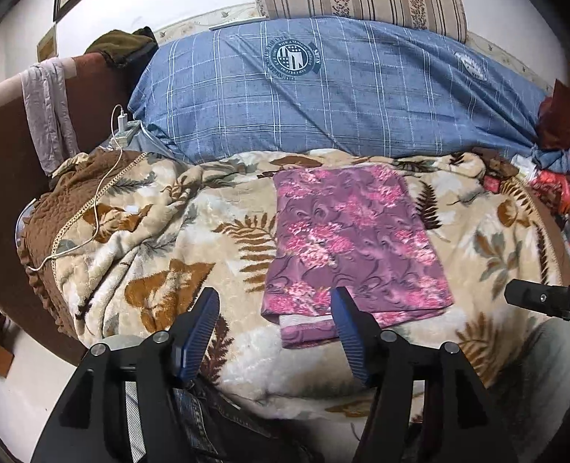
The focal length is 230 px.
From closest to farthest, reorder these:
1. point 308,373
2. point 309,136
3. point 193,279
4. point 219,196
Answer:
point 308,373 < point 193,279 < point 219,196 < point 309,136

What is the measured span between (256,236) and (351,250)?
0.145m

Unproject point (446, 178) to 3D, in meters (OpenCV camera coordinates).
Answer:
(0.395, -0.130, 0.450)

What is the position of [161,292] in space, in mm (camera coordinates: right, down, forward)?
(-167, 84, 274)

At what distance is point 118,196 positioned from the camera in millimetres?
395

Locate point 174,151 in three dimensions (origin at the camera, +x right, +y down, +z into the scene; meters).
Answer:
(-0.330, -0.244, 0.607)

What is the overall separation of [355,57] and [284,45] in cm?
19.3

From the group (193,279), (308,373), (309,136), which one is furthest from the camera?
(309,136)

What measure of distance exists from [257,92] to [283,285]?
21.31 inches

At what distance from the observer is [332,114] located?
53.5cm

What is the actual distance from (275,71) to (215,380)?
26.77 inches

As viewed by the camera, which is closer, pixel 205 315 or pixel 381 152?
pixel 205 315

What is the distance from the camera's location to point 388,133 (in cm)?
51.3

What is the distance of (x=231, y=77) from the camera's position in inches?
21.53

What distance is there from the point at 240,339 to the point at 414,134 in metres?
0.598

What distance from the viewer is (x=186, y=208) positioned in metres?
0.414

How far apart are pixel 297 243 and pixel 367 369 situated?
0.247 metres

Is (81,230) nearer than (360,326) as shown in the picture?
No

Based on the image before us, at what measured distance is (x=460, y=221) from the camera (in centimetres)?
37.0

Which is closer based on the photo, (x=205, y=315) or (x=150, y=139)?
(x=205, y=315)

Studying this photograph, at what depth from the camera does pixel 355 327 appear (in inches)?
3.20

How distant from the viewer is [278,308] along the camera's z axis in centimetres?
25.0

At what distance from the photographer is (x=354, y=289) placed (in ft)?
0.875
